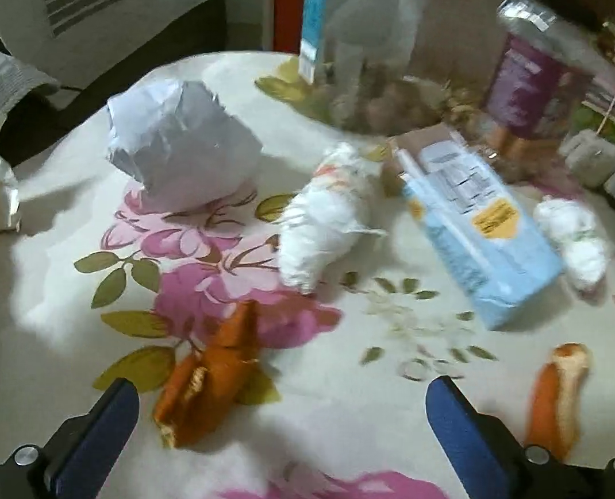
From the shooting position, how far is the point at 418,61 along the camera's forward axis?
235mm

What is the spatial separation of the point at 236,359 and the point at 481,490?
0.354 feet

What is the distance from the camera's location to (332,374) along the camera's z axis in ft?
0.512

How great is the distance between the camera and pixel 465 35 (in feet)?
0.690

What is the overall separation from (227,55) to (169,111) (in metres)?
0.233

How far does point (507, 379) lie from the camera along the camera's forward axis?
159 mm

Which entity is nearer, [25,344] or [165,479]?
[165,479]

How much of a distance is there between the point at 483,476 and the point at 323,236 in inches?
4.92

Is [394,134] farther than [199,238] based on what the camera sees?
Yes

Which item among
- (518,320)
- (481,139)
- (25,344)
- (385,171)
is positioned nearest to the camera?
(25,344)

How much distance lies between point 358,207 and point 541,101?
0.164 m

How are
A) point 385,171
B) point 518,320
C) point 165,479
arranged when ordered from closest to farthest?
1. point 165,479
2. point 518,320
3. point 385,171

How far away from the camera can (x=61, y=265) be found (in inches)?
7.01

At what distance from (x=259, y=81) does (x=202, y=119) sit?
0.531 ft

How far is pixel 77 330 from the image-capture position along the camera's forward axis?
15.4 cm

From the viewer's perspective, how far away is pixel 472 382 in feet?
0.516

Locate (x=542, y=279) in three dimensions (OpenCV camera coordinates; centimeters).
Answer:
(12.4, 1.2, 15.7)

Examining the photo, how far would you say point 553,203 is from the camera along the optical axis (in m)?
0.203

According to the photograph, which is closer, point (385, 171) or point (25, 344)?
point (25, 344)

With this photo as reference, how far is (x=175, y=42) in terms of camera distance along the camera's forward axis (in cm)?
65.7

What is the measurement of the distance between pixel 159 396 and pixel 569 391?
20.6cm

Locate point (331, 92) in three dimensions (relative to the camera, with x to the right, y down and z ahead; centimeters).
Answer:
(2.0, -12.2, 25.5)

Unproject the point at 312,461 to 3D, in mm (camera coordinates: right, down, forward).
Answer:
(3, 90, 131)
